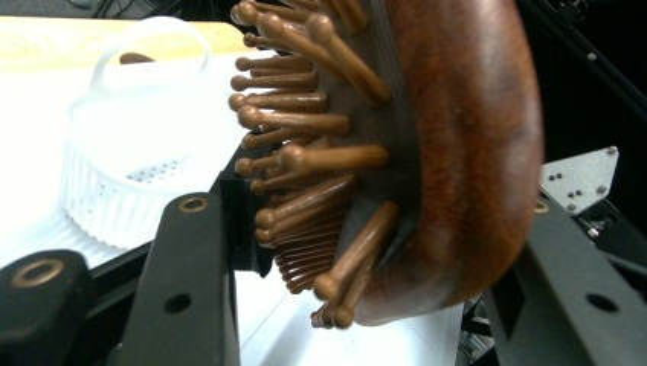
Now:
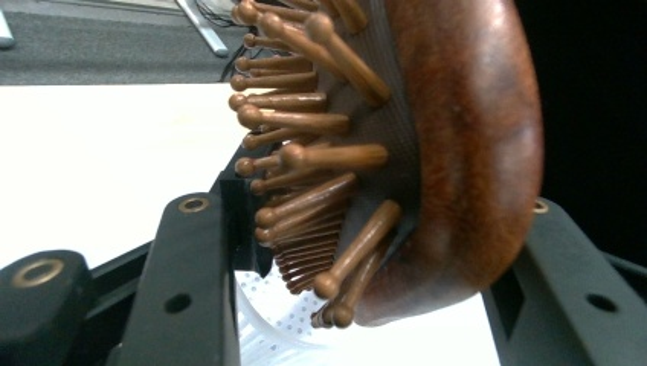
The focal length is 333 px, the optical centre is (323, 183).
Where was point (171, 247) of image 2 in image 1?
on the gripper
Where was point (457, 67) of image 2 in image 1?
on the gripper
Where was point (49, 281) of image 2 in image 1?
on the gripper
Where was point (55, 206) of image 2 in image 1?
out of view
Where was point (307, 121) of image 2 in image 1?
moved
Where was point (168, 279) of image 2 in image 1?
on the gripper
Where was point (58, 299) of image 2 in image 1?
on the gripper
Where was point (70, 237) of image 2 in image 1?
out of view
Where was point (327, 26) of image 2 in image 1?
moved
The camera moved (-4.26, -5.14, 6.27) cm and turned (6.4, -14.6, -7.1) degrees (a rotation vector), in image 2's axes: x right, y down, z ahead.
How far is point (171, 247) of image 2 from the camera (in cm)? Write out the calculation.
Same point in image 1: it moves with the camera, so can't triangulate
Depth by eye ≈ 6.8 cm
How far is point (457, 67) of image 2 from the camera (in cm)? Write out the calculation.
Same point in image 1: it moves with the camera, so can't triangulate
Depth by eye ≈ 5.0 cm
